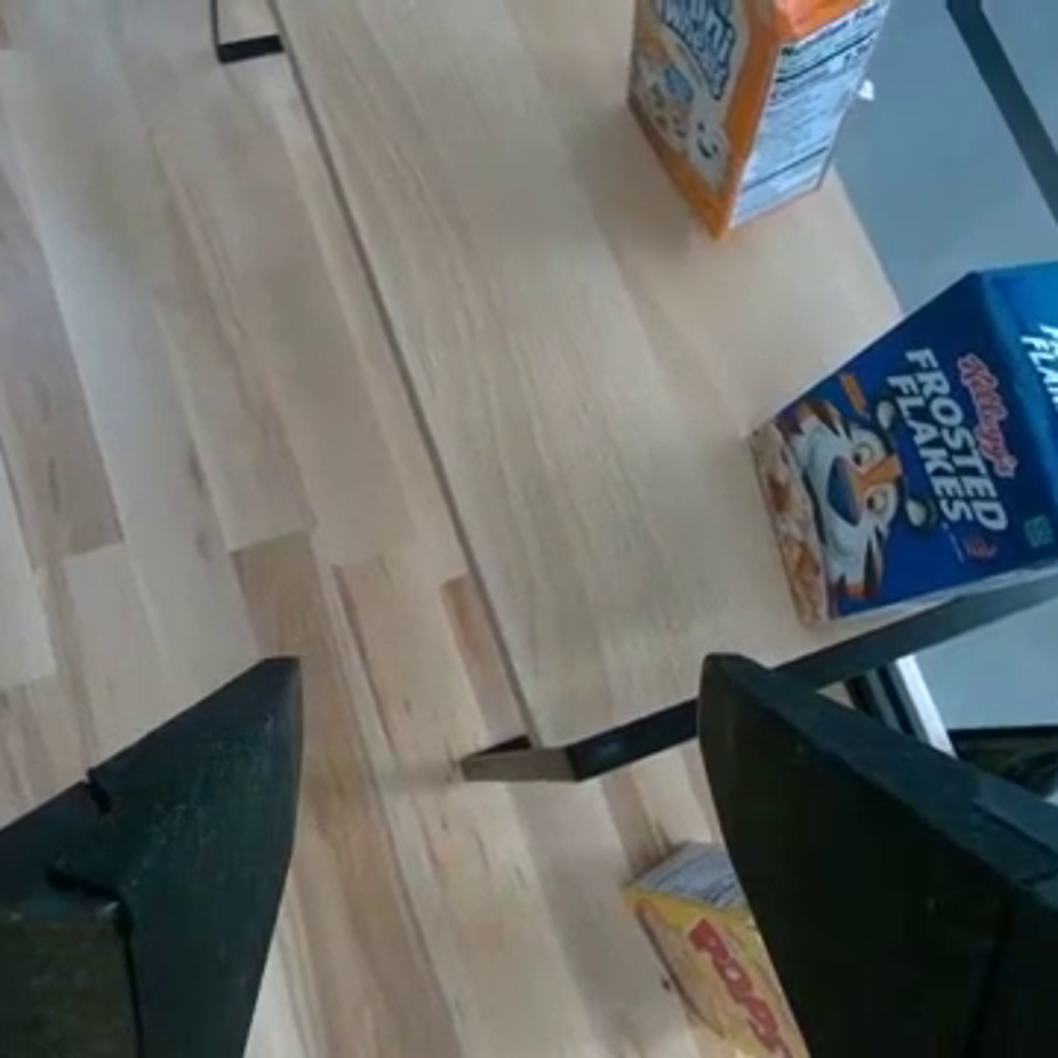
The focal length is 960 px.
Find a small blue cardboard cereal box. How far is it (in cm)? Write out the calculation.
Position in the image: (983, 459)
Edge pixels: (939, 297), (1006, 574)
Size in the image = sqrt((1006 - 939)**2 + (574 - 297)**2) = 285 px
Actual size ~ 7.3 cm
Distance from the camera = focal length * actual size / size in the image = 960 * 7.3 / 285 = 24.6 cm
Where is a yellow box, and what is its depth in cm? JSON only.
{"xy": [683, 897], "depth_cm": 38.4}
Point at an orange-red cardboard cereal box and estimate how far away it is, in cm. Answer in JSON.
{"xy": [747, 63], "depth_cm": 28.1}
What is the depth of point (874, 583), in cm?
28.9
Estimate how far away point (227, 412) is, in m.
0.472
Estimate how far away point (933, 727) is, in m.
0.479
